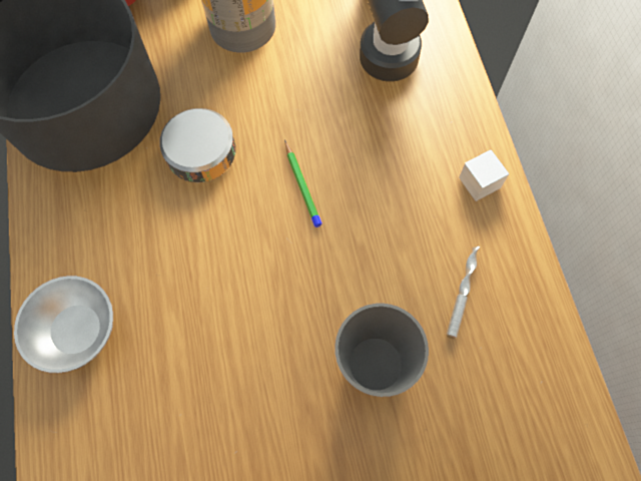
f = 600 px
Input: How far away does the surface at 58,14 sit from the point where this was shot?
A: 73.3 centimetres
B: 12.3 centimetres
C: 22.3 centimetres
D: 40.4 centimetres
Output: A
Input: Give me the range from the camera to the can at 197,145.
A: 39.5 centimetres
B: 13.1 centimetres
C: 22.8 centimetres
D: 68.4 centimetres
Output: D
Input: distance from camera to the cube at 483,175?
A: 137.0 centimetres
B: 66.3 centimetres
Output: B
Input: How far apart are the cup at 382,350 and the cube at 483,175 in real space, point to point?
A: 39.1 centimetres
B: 7.3 centimetres
C: 22.3 centimetres
D: 12.8 centimetres
Output: C
Input: Depth to the cup at 382,350, please.
A: 98.2 centimetres
B: 39.9 centimetres
C: 62.6 centimetres
D: 25.5 centimetres
Output: C
